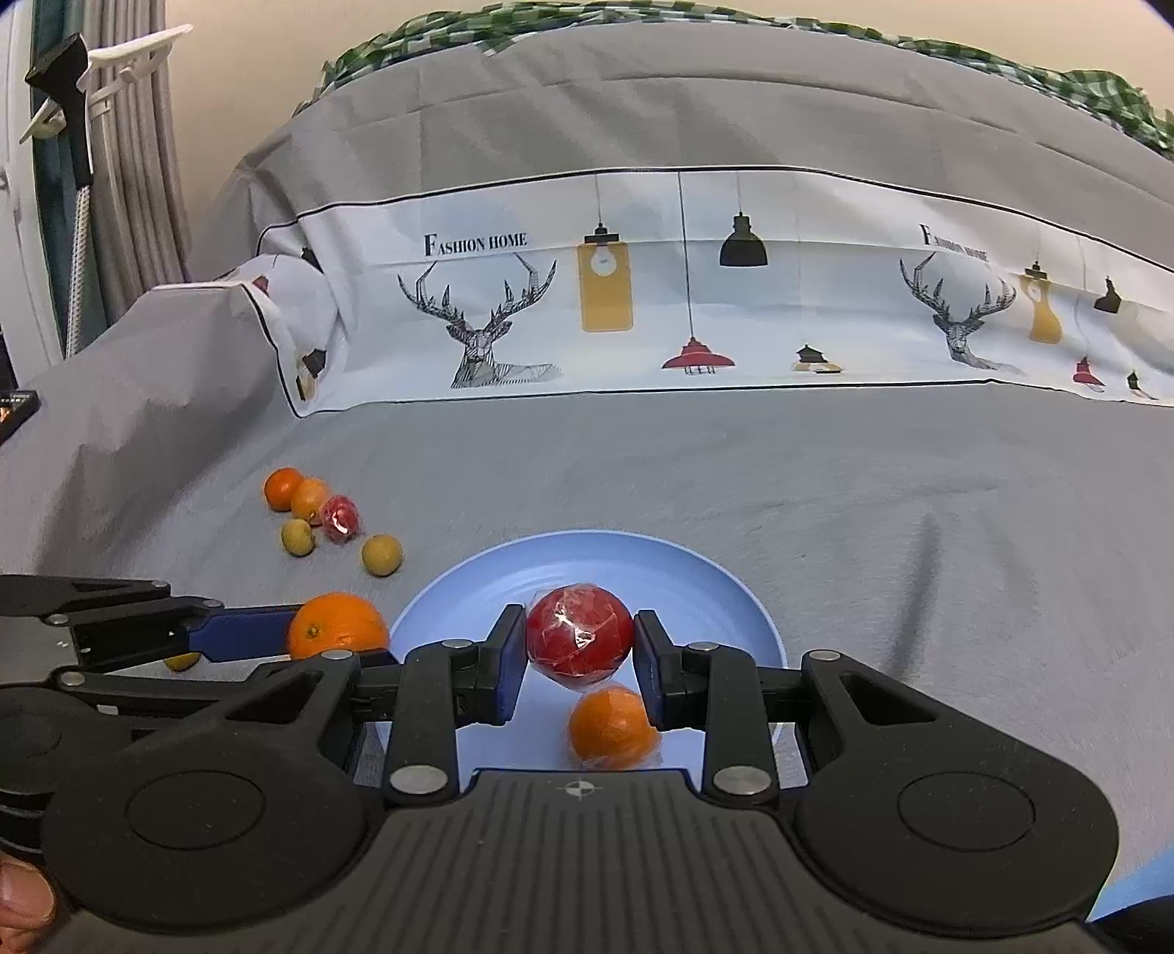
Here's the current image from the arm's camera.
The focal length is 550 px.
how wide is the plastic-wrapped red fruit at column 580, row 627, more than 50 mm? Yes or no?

no

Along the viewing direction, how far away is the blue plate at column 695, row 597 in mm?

301 mm

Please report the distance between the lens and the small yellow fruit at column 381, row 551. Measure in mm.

342 mm

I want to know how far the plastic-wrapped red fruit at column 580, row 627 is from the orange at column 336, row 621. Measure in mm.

92 mm

